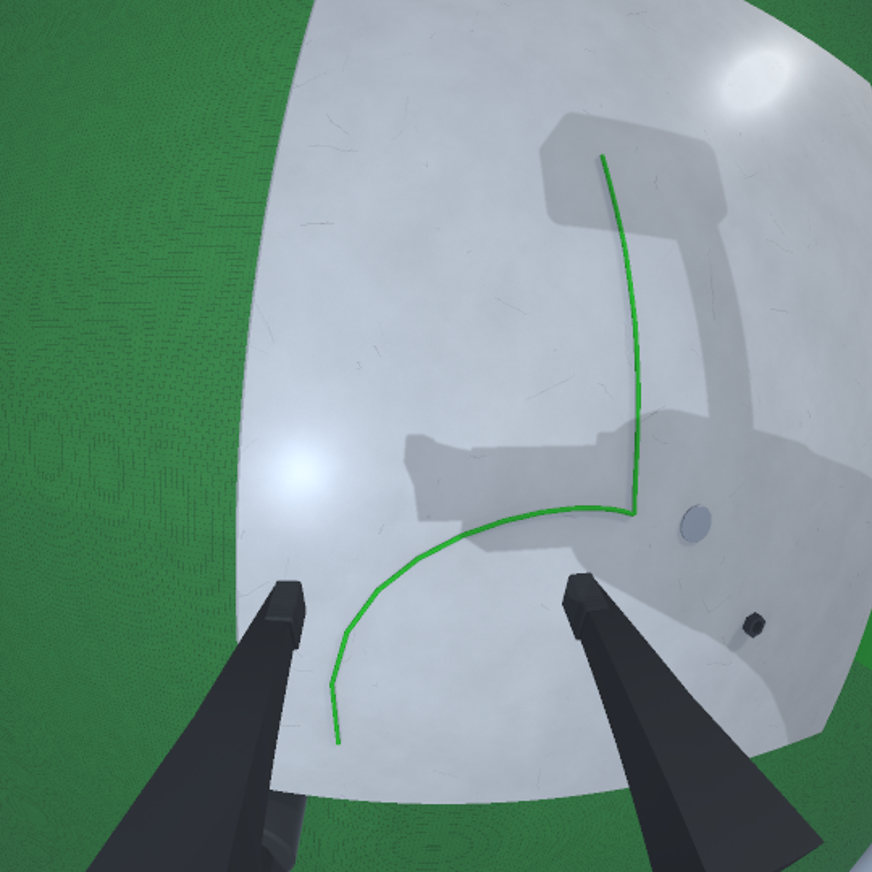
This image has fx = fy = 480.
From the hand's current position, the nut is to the right.
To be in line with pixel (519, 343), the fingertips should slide 56 mm to the right.
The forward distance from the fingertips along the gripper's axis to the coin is 118 mm.
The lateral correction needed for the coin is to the right.
